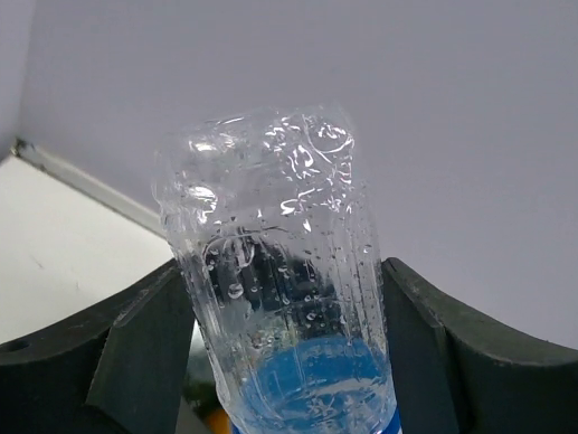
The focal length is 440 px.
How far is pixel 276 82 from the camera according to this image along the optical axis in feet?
1.696

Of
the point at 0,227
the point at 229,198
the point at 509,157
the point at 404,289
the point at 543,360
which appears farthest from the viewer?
the point at 0,227

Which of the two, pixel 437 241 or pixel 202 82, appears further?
pixel 437 241

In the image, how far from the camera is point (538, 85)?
451mm

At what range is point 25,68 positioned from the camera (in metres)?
0.580

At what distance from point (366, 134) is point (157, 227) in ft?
1.160

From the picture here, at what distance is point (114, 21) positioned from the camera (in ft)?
1.687

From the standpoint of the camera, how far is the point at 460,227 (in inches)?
23.35

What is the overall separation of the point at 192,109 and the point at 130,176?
168 mm

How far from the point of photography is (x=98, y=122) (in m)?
0.612

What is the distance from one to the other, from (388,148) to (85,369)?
505 mm

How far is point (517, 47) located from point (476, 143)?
0.116m

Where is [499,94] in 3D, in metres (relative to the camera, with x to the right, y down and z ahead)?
(0.230, -0.134, 0.467)

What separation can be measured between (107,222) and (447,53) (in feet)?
1.660

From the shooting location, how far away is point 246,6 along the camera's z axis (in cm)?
46.9

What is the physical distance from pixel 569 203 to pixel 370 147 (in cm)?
26.1

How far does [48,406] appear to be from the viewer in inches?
2.51

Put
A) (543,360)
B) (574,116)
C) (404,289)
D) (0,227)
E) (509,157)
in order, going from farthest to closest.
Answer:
(0,227) > (509,157) > (574,116) > (404,289) > (543,360)

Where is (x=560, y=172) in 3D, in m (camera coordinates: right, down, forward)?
(0.328, -0.053, 0.509)

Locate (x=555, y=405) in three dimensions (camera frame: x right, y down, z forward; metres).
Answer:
(0.031, 0.022, 0.049)

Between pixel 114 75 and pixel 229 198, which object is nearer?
pixel 229 198

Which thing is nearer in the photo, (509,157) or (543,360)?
(543,360)

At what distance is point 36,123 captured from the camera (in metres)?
0.637
